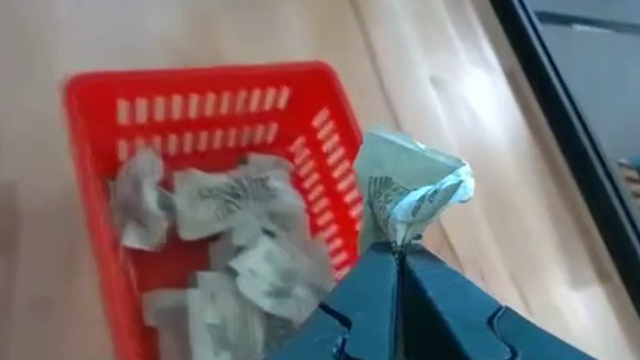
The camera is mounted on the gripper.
The camera sees the surface at [471, 217] at a depth of 300 mm.
The camera sees the surface at [257, 222] at a depth of 223 mm.
The camera sees the surface at [266, 200] at a depth of 222 mm.
The camera sees the surface at [57, 91] at a depth of 244 mm.
The camera sees the surface at [3, 77] at a depth of 238 mm.
The camera sees the surface at [157, 111] at a depth of 215 mm.
